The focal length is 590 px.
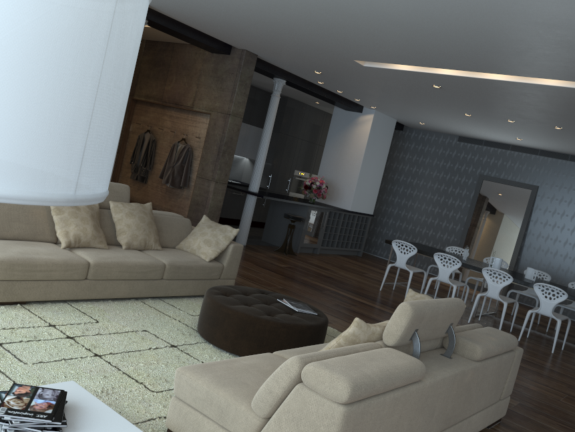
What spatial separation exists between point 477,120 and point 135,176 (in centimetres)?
577

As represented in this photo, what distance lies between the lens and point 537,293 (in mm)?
7610

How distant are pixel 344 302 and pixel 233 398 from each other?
15.7 feet

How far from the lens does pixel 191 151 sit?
921 cm

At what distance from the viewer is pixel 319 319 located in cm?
479

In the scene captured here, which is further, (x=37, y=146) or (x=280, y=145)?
(x=280, y=145)

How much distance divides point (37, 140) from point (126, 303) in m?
4.57

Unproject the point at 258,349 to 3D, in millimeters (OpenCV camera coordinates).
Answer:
(-218, 991, 4420)

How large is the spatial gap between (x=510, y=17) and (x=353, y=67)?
3.64m

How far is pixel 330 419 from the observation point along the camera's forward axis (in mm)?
2464

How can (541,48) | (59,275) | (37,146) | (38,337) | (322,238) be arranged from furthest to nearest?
(322,238) > (541,48) > (59,275) > (38,337) > (37,146)

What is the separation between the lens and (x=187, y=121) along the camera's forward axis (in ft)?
30.8

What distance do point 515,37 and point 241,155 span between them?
856 cm

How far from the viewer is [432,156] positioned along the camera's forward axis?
12.8 m

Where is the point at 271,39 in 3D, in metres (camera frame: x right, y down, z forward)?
(-0.20, -2.22, 7.44)

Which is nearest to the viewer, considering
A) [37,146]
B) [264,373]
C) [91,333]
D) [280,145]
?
[37,146]

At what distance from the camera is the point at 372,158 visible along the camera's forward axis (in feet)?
39.4

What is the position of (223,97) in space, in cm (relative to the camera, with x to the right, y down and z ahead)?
(-95, -175, 881)

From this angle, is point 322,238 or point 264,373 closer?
point 264,373

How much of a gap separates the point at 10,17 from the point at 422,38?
17.7 feet

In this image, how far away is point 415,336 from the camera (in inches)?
127

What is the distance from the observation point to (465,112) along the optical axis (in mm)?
9318
